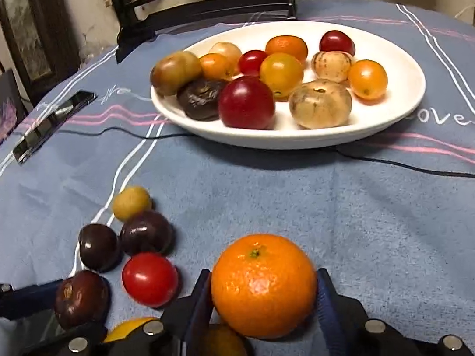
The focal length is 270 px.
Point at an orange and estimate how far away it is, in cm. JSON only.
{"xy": [264, 286], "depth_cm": 9.6}
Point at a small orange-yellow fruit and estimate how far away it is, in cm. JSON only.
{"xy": [223, 354], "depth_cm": 9.7}
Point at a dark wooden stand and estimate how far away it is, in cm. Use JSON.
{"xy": [204, 6], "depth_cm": 39.5}
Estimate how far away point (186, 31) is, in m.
0.436
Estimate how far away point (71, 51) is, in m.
1.027
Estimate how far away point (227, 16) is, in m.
0.438
